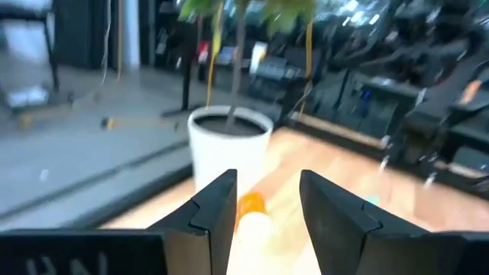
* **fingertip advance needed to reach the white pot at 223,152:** 0.232 meters
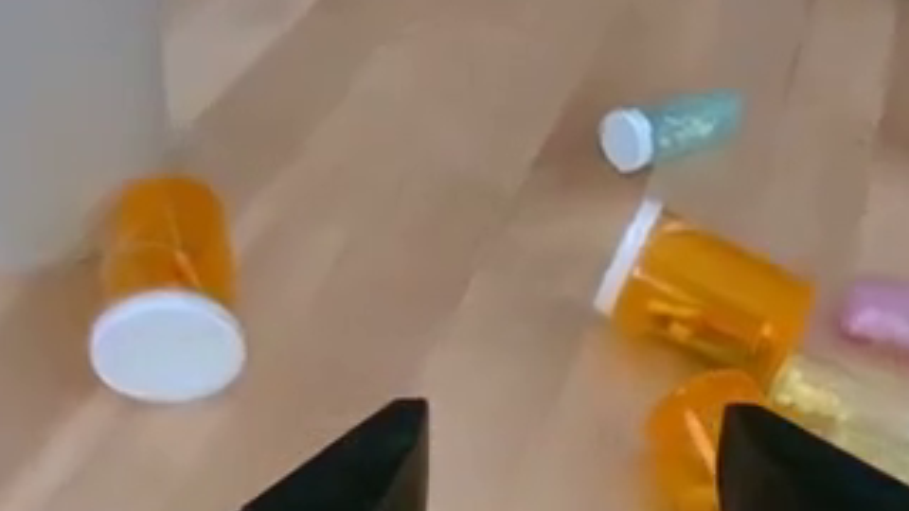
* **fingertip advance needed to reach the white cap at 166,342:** 0.164 meters
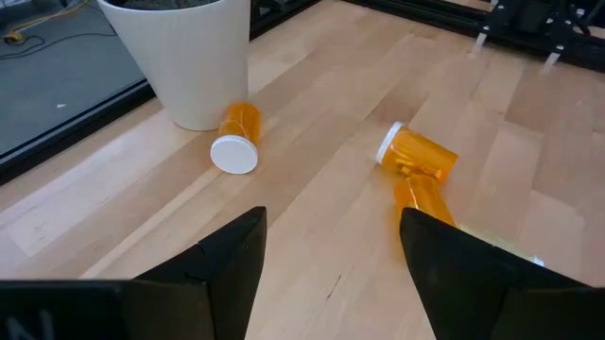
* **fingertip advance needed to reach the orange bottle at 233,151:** 0.185 meters
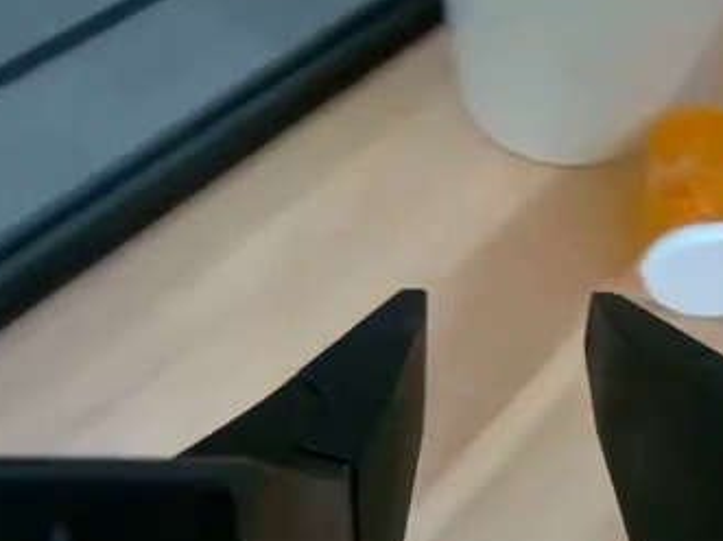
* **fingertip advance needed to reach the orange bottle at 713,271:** 0.119 meters
